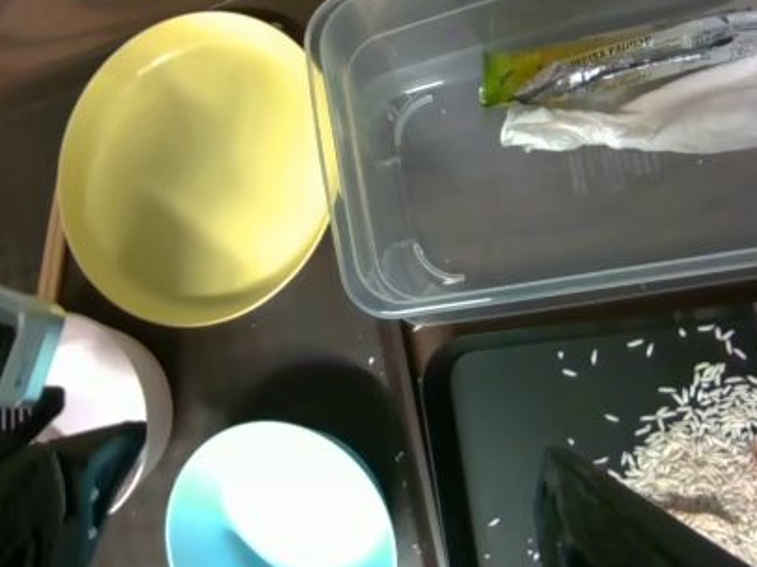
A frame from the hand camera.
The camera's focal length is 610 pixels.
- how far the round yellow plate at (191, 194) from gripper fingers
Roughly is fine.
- roughly 12 in
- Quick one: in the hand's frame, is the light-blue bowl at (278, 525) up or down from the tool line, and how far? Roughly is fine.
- down 8 in
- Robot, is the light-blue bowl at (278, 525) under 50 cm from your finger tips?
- yes
